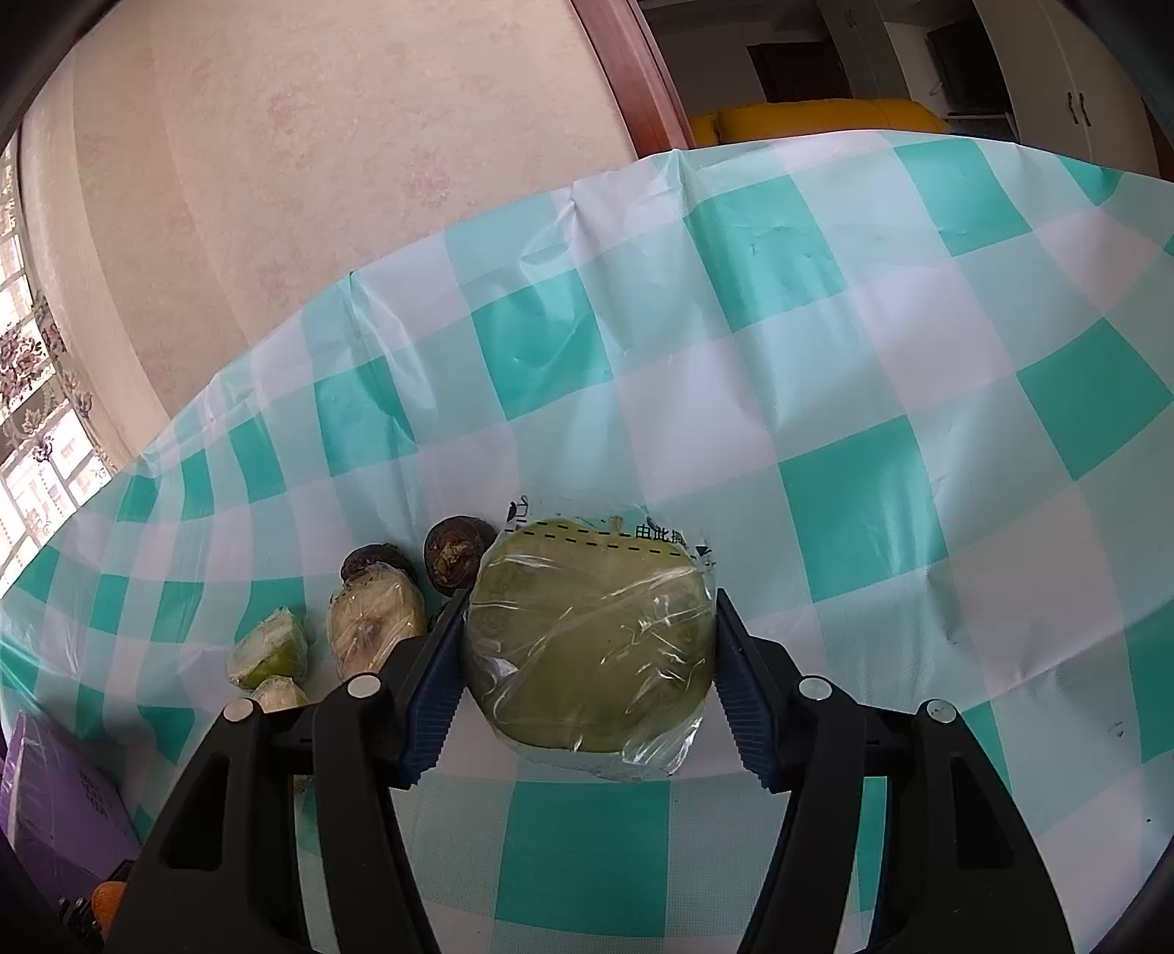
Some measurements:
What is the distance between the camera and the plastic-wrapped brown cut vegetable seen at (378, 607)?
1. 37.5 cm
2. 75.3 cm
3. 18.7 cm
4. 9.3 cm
3
